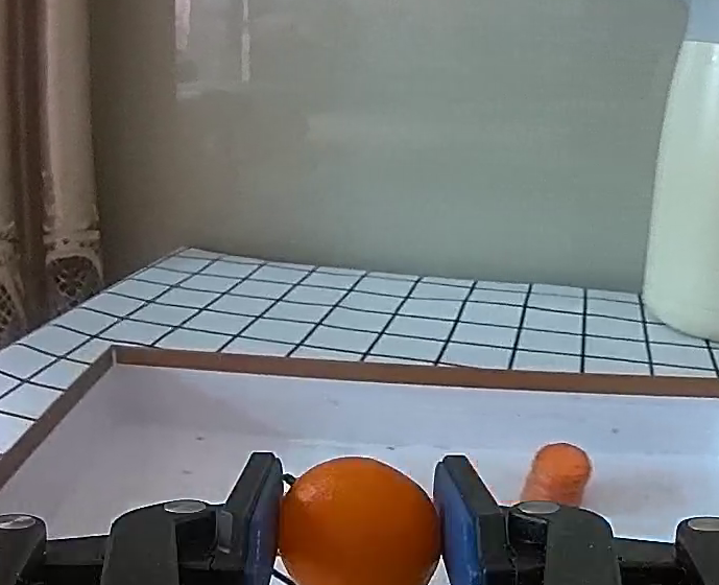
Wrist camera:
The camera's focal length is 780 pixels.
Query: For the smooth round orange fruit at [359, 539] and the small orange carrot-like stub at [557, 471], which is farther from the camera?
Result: The small orange carrot-like stub.
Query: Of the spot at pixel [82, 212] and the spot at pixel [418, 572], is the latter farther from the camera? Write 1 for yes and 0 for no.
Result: 0
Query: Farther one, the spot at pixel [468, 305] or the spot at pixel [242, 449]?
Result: The spot at pixel [468, 305].
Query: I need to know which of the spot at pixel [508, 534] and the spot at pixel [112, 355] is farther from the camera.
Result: The spot at pixel [112, 355].
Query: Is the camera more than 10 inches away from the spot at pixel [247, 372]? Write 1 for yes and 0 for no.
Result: 1
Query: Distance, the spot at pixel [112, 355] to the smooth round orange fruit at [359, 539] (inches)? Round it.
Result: Around 12 inches.
